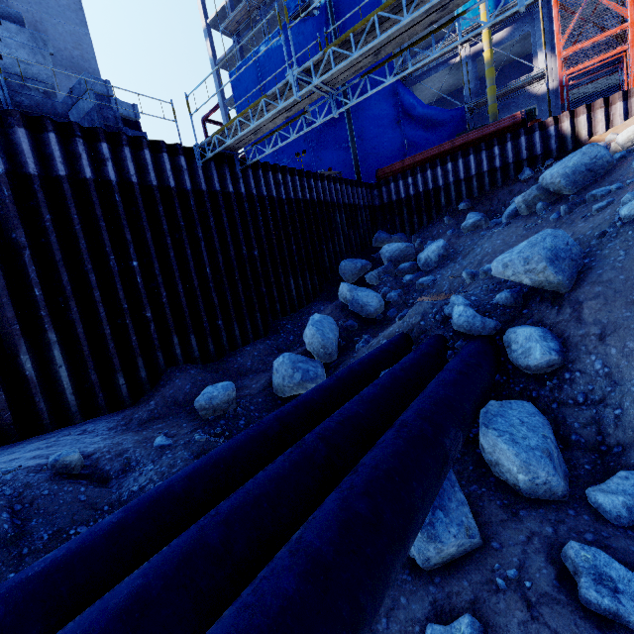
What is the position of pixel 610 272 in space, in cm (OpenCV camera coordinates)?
(469, -70, 506)

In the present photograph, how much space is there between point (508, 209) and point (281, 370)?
35.0 feet

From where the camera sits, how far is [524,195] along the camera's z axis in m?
10.3

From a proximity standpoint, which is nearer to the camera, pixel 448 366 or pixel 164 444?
pixel 448 366

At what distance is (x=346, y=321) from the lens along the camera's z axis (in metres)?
10.3

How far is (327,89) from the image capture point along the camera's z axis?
25.2 feet

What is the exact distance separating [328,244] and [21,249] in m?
10.5

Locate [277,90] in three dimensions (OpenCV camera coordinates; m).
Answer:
(-0.89, -5.12, 7.17)

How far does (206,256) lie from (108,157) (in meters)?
3.25

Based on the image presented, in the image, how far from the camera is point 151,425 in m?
6.78

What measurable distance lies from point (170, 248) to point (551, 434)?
8994 millimetres

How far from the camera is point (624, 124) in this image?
1141cm

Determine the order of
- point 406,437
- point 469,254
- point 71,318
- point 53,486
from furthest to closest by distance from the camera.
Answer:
point 469,254 > point 71,318 > point 53,486 > point 406,437

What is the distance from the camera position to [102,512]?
4.34 metres

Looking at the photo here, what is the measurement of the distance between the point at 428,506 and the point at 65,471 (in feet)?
17.3

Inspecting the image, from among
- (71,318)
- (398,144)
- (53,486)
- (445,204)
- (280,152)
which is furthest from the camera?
(280,152)

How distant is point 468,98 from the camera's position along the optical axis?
68.2 ft

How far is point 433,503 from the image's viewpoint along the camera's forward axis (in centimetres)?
298

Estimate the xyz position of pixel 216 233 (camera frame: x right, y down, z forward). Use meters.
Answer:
(-3.13, -2.61, 9.88)

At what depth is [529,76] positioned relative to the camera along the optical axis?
17.5m

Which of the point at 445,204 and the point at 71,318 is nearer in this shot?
the point at 71,318

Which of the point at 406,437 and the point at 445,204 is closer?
the point at 406,437

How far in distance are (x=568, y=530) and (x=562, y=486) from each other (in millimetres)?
431
